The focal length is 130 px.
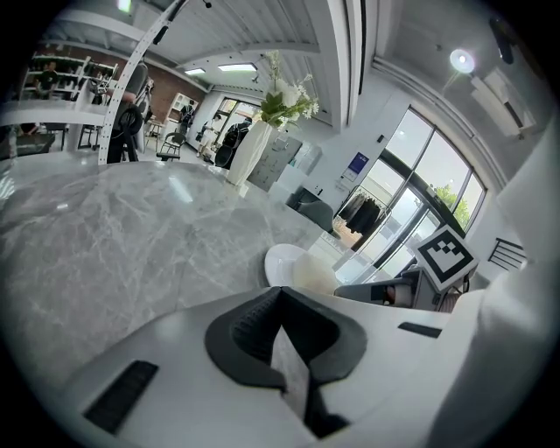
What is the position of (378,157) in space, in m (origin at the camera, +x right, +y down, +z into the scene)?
(2.224, -1.522, 2.405)

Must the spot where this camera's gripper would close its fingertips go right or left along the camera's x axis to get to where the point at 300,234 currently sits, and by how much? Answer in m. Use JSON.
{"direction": "right", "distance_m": 0.048}

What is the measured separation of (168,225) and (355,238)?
3624mm

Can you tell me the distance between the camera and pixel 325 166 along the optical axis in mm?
2835

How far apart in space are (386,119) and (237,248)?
13.316 ft

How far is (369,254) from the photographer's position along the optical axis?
3031mm

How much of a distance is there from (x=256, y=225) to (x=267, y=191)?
9.400 ft

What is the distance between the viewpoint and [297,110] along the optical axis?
30.8cm

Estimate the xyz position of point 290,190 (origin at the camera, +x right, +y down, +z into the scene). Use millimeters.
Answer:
(215, -725, 2769)

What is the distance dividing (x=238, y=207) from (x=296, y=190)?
258.8 centimetres

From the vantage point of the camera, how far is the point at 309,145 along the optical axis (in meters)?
2.65

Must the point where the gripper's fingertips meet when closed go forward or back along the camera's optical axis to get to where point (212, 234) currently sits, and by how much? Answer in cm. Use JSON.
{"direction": "forward", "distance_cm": 6.5}

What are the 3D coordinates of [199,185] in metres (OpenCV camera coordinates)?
(-0.181, -0.087, 0.268)

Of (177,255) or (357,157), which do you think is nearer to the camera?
(177,255)

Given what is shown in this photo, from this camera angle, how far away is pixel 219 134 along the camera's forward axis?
3.93m

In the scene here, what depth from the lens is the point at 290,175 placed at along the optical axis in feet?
8.91

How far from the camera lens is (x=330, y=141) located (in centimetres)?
268.7

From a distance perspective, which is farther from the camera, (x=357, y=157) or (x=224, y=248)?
(x=357, y=157)

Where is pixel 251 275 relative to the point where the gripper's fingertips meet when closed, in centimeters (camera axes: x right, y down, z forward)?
(-4.3, 1.0, 4.8)

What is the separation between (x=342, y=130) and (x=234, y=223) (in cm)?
352.0

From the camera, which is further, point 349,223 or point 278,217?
point 349,223

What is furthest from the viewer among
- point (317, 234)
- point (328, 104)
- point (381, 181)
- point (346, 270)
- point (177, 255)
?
point (381, 181)

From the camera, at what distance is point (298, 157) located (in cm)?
275.0

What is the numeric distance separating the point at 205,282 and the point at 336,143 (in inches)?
136.69

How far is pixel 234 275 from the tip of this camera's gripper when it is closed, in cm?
7.0

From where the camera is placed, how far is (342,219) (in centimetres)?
283.3

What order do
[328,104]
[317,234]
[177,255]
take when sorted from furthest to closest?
[328,104] > [317,234] > [177,255]
